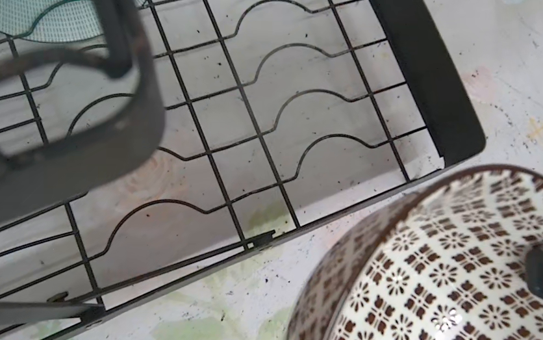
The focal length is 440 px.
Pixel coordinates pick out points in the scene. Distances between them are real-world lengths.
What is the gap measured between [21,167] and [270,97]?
0.275 m

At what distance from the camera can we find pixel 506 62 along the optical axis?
0.382 metres

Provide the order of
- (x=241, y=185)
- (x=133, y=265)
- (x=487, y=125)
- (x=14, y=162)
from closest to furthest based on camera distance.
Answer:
(x=14, y=162) → (x=133, y=265) → (x=241, y=185) → (x=487, y=125)

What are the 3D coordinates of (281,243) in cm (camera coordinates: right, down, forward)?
(0.8, 4.8, 30.7)

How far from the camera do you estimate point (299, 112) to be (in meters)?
0.330

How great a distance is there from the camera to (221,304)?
0.958ft

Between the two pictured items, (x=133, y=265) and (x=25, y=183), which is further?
(x=133, y=265)

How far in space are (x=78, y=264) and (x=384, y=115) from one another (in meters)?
0.238

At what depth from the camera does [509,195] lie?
0.124m

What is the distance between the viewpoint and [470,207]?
5.15 inches

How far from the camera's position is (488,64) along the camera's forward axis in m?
0.379

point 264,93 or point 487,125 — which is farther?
point 487,125

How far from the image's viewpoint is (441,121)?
0.305 meters

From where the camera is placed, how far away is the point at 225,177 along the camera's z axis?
0.311 meters

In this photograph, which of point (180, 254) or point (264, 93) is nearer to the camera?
point (180, 254)

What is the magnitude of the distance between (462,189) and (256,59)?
23.8cm

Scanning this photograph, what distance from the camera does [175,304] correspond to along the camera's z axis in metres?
0.287

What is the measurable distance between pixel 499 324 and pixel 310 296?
0.085 m

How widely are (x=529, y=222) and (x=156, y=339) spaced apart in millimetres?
230

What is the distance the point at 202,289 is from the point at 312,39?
0.640 feet

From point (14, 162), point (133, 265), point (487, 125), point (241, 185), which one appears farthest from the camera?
point (487, 125)

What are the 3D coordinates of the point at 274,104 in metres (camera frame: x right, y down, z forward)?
(0.003, -0.045, 0.328)

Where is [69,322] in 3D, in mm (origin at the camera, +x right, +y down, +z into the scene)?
(-123, 87, 274)
